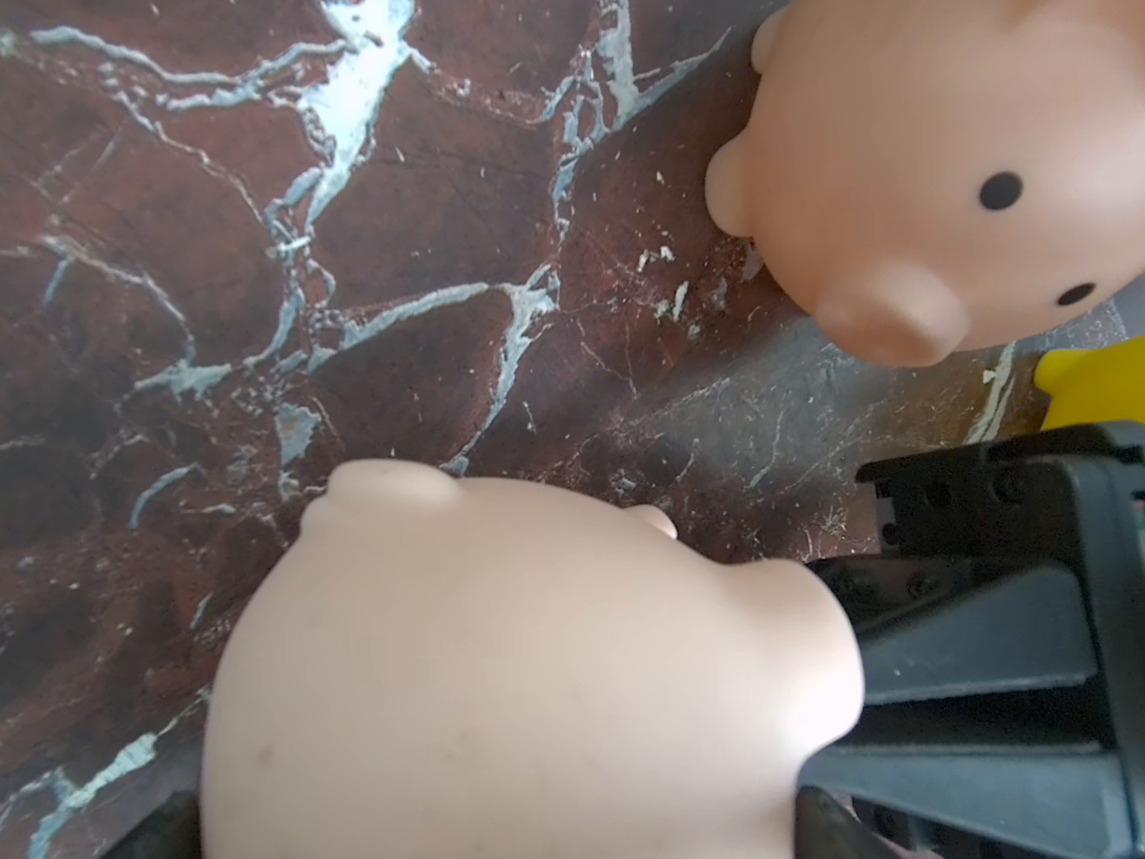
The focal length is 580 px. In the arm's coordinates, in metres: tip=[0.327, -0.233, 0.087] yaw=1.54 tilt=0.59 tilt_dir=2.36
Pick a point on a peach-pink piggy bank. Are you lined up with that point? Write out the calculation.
Peach-pink piggy bank: at (995, 149)
Going straight down, the gripper lands at: (493, 812)
Error right in the image ≈ 0.106 m
Error up in the image ≈ 0.113 m
Image right, in the arm's axes = (cos(yaw), sin(yaw)) = (cos(1.54), sin(1.54)) = (0.031, 1.000)
Image up, in the arm's axes = (-sin(yaw), cos(yaw)) = (-1.000, 0.031)
Move = error right · image right + error up · image up = 0.106 · (0.031, 1.000) + 0.113 · (-1.000, 0.031) = (-0.110, 0.110) m
Target = tip + move = (0.327, -0.233) + (-0.110, 0.110) = (0.217, -0.123) m
Distance to move = √((-0.110)² + 0.110²) = 0.156 m
Lined up (within 0.02 m)? 0.156 ≥ 0.02, so no
